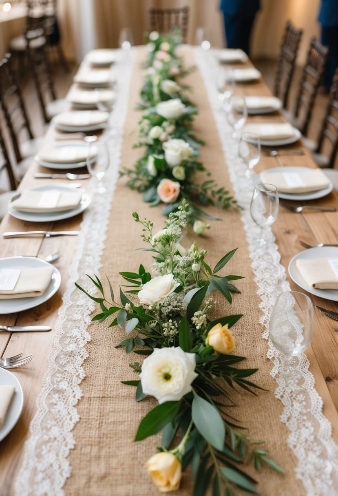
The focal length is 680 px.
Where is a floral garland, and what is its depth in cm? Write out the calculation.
Position in the image: (185, 363)
Endpoints: (151, 222), (215, 494)
Apparent span = √((215 - 151)² + (494 - 222)²) = 279 px
Real span ≈ 59.0 cm
Depth = focal length × real span / apparent span = 680 × 59.0 / 279 = 143.8 cm
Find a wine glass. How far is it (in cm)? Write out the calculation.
Position in the image: (291, 325)
Endpoints: (286, 374), (294, 291)
Apparent span = √((294 - 286)² + (374 - 291)²) = 83 px
Real span ≈ 18.1 cm
Depth = focal length × real span / apparent span = 680 × 18.1 / 83 = 148.3 cm
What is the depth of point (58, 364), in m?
1.539
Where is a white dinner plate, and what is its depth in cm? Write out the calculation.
Position in the image: (51, 214)
Endpoints: (10, 214), (91, 200)
Apparent span = √((91 - 10)² + (214 - 200)²) = 82 px
Real span ≈ 23.8 cm
Depth = focal length × real span / apparent span = 680 × 23.8 / 82 = 197.4 cm
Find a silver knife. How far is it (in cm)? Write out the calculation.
Position in the image: (42, 232)
Endpoints: (2, 233), (78, 232)
Apparent span = √((78 - 2)² + (233 - 232)²) = 76 px
Real span ≈ 21.6 cm
Depth = focal length × real span / apparent span = 680 × 21.6 / 76 = 193.3 cm
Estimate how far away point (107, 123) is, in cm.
263.7
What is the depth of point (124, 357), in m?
1.551
